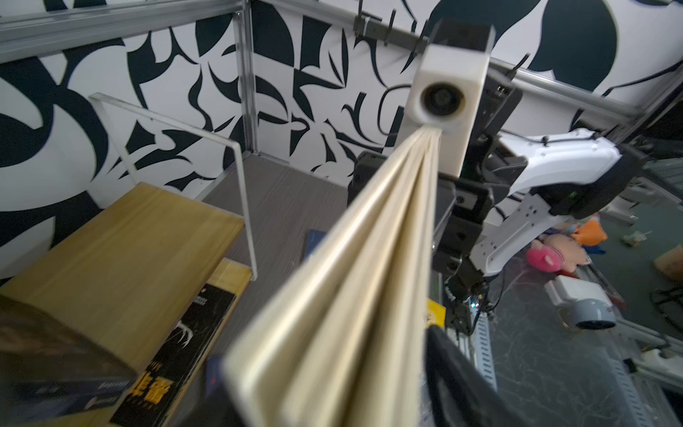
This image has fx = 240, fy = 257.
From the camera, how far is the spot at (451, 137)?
5.4 in

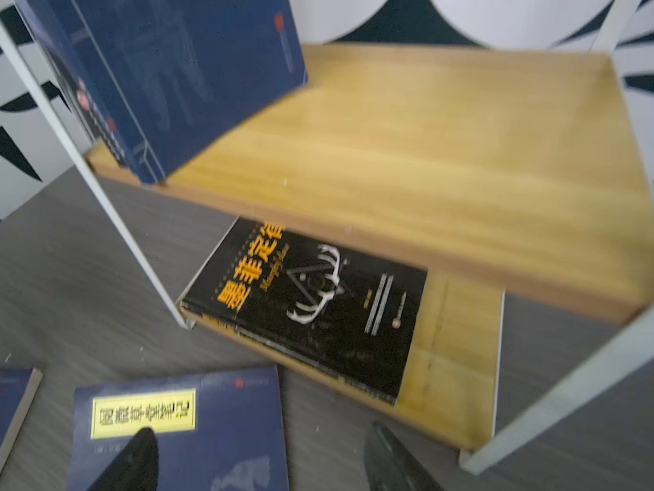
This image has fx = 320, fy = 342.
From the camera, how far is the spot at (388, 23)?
14.2 in

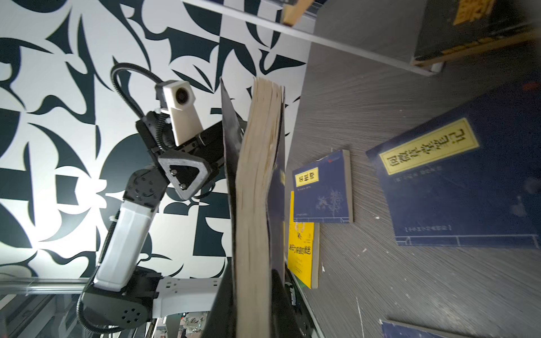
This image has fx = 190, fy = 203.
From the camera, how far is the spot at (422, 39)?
8.2 in

